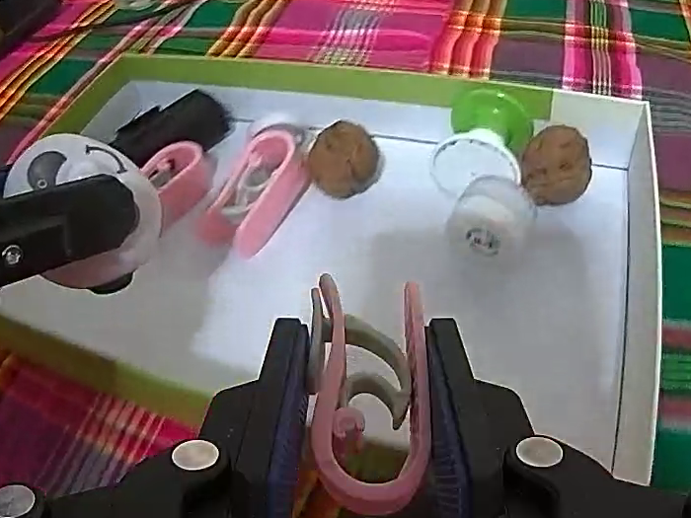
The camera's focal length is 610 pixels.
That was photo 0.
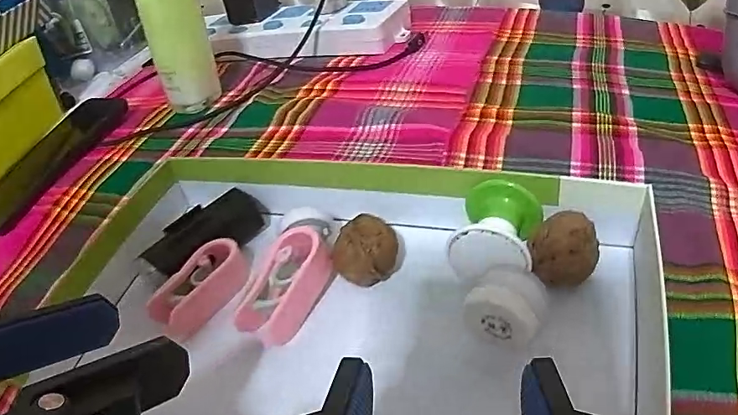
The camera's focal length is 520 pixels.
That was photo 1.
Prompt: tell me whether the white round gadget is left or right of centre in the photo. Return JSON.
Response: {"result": "right"}

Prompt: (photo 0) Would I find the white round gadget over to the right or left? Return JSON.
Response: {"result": "left"}

